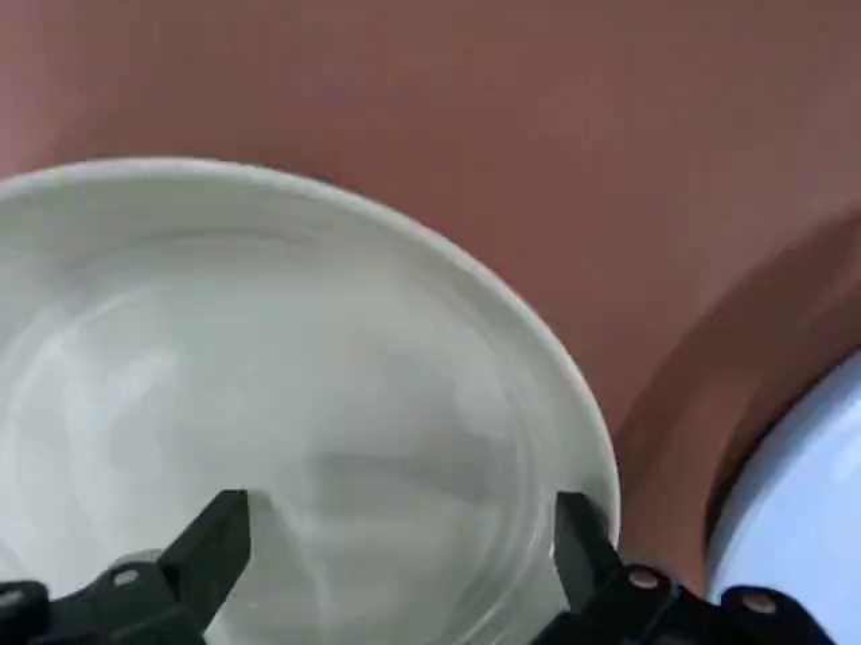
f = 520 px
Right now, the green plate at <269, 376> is 5.5 centimetres from the gripper tips.
